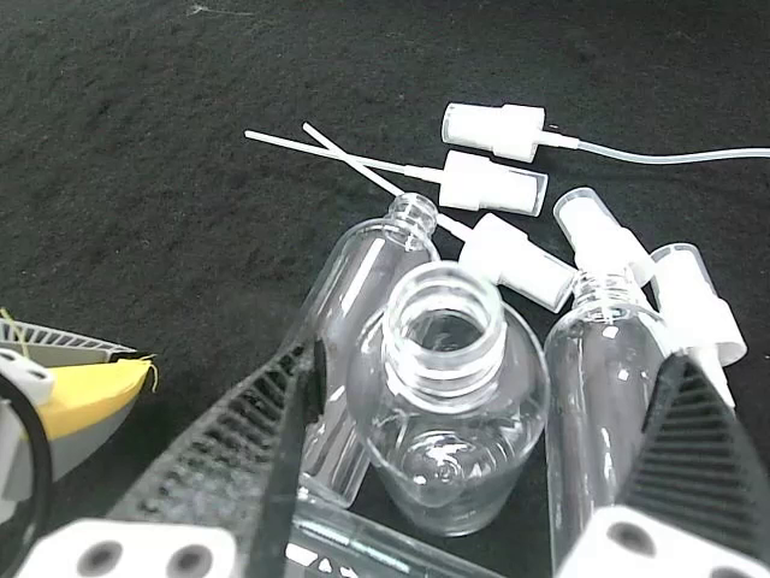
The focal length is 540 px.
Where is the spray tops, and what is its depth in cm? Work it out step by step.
Position in the image: (492, 130)
Edges: (443, 122), (579, 141)
Span in pixels = √((579 − 443)² + (141 − 122)²) = 137 px
True span ≈ 5.9 cm
Distance = focal length × true span / span in pixels = 540 × 5.9 / 137 = 23.3 cm
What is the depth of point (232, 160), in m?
0.27
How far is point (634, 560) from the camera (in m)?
0.07
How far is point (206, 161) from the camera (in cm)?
27.0
